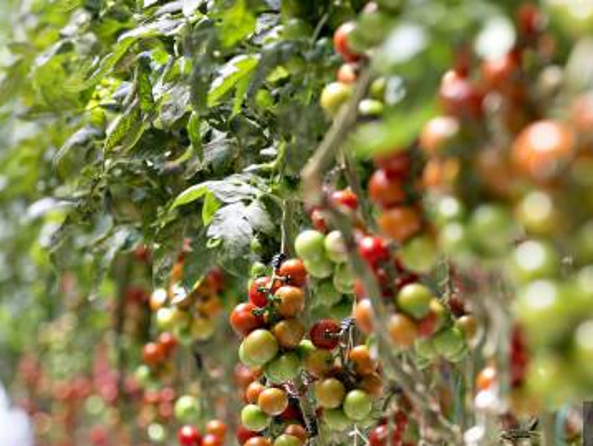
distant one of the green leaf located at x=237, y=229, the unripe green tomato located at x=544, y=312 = The green leaf.
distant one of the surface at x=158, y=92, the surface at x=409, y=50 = The surface at x=158, y=92.
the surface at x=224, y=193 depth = 5 ft.
